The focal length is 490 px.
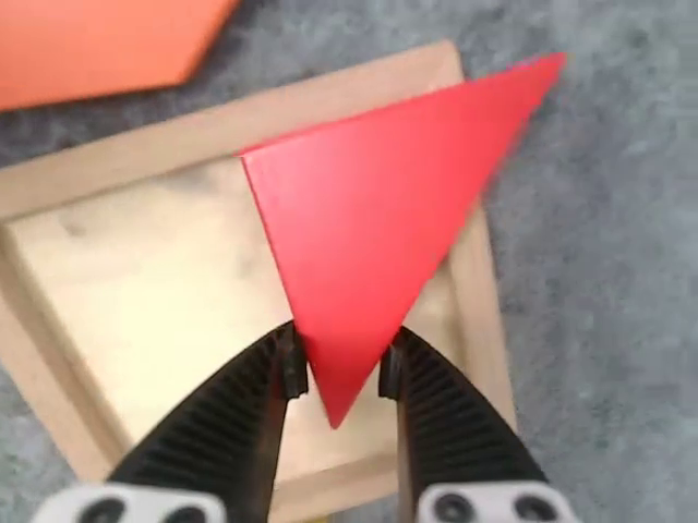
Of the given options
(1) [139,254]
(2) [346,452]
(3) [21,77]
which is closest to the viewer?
(3) [21,77]

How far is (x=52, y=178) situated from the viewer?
0.113 m

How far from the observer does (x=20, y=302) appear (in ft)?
0.402

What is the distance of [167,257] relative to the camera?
12.6cm

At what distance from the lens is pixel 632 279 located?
0.148 meters

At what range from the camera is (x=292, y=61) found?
0.372 feet

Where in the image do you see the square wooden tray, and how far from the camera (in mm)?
(197, 131), 114 mm

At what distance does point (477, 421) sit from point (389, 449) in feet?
0.237

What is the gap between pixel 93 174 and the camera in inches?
4.50

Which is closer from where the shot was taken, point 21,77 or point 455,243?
point 21,77

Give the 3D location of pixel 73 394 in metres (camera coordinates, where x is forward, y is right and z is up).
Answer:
(0.133, -0.078, -0.036)

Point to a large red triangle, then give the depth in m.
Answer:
(382,218), 0.118 m

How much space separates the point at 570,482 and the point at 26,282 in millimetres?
180

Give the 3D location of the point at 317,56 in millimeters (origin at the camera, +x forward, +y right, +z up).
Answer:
(114, -10, 48)

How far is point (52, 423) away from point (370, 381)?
8.7cm

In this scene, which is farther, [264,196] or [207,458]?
[264,196]

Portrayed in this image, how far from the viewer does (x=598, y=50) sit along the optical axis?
123mm

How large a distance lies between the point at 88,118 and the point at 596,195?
130 millimetres

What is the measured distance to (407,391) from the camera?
10.4 cm
